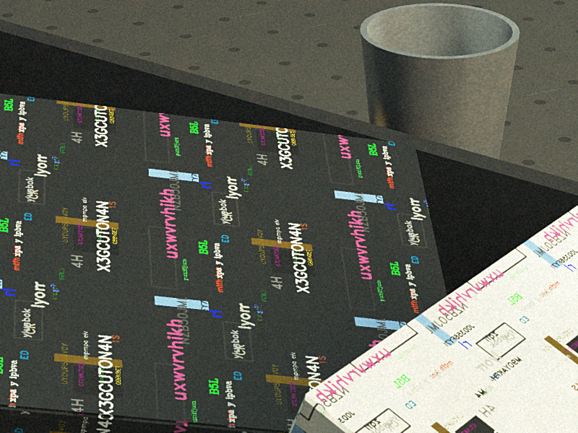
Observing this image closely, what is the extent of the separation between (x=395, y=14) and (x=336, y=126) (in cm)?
9.0

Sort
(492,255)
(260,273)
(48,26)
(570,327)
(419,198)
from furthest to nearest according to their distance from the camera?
(48,26), (492,255), (419,198), (260,273), (570,327)

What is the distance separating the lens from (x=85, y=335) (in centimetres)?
64.7

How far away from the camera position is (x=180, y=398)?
634mm

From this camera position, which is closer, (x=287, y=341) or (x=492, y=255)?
(x=287, y=341)

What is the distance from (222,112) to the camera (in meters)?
0.88

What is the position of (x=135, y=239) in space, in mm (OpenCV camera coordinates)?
(-52, 8, 690)

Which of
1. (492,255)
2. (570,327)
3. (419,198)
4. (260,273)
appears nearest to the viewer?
(570,327)

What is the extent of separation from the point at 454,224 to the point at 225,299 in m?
0.17

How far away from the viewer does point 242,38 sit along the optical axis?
1.15 m

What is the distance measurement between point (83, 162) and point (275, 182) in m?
0.07

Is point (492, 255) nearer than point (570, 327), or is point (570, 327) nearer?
point (570, 327)

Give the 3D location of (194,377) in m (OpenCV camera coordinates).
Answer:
(-0.030, 0.051, 0.643)

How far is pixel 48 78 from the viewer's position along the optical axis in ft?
3.08

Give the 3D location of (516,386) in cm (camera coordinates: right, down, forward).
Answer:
(5.4, 4.0, 48.0)

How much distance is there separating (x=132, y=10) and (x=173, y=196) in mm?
496

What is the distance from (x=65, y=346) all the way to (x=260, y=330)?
0.07 metres

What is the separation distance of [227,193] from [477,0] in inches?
20.46

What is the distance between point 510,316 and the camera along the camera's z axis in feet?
1.64

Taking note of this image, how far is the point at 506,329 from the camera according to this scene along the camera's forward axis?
49.5cm

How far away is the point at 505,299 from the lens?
1.653 feet

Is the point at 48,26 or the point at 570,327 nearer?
the point at 570,327

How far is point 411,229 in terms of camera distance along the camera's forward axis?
2.384 ft
